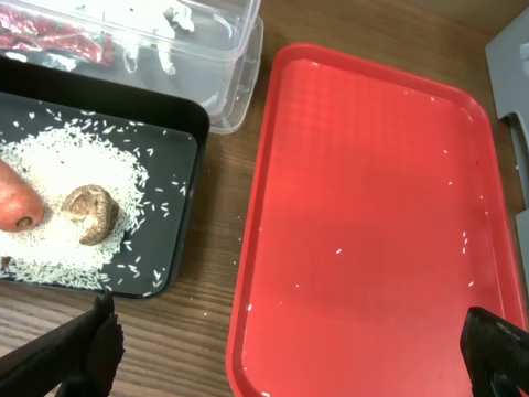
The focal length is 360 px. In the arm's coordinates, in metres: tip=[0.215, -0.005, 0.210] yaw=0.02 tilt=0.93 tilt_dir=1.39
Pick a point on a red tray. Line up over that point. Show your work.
Red tray: pixel (377, 249)
Going straight down, the gripper lands at: (219, 354)
Gap right in the image ~ 0.151 m
Gap up in the image ~ 0.102 m
Image right, in the arm's axes = (cos(yaw), sin(yaw)) = (cos(0.02), sin(0.02)) = (1.000, 0.020)
Image up, in the arm's axes = (-sin(yaw), cos(yaw)) = (-0.020, 1.000)
Move = gap right * image right + gap up * image up = 0.151 * (1.000, 0.020) + 0.102 * (-0.020, 1.000) = (0.149, 0.105) m
Target = tip + move = (0.215, -0.005) + (0.149, 0.105) = (0.364, 0.100) m
Length of the move = sqrt(0.149**2 + 0.105**2) = 0.182 m
Lined up to begin with (within 0.02 m)? 0.182 >= 0.02, so no
